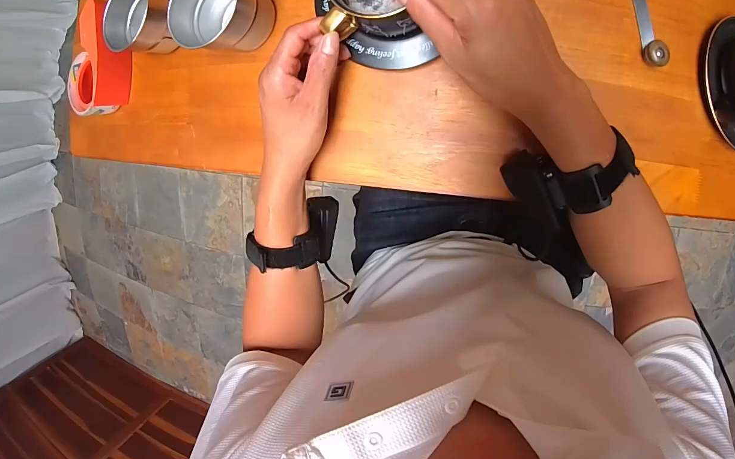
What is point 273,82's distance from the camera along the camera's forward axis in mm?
263

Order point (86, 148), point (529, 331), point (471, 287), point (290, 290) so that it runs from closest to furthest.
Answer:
point (529, 331)
point (471, 287)
point (290, 290)
point (86, 148)

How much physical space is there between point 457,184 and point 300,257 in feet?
0.525

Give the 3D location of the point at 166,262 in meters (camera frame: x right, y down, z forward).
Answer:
(-0.915, 0.173, 1.500)

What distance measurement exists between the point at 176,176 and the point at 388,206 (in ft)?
3.718

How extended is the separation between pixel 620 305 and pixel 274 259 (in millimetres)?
328

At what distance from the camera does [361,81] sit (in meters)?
0.313

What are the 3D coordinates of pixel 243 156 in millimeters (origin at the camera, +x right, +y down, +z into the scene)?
(-132, -75, 368)

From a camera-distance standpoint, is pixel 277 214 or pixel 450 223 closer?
pixel 277 214

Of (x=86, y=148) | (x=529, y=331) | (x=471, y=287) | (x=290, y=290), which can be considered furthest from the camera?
(x=86, y=148)

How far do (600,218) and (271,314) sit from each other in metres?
0.311

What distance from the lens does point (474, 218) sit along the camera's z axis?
500 mm

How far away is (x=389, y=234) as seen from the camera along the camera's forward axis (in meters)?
0.544

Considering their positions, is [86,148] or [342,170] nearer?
[342,170]

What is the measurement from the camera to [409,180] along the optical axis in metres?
0.331

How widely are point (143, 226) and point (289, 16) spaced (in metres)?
1.563

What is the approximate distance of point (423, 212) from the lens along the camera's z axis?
1.731ft

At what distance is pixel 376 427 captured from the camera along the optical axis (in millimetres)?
188

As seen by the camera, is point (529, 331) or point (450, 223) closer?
point (529, 331)

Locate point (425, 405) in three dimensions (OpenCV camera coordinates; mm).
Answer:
(33, 106, 199)

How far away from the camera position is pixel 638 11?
0.729 ft

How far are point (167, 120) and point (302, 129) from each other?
22.3cm

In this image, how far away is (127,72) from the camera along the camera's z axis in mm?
379
